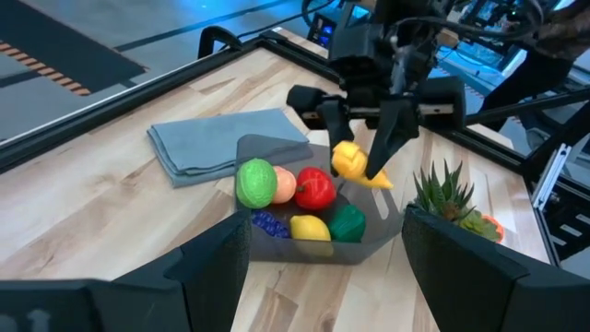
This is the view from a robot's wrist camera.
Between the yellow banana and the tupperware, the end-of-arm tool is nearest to the yellow banana.
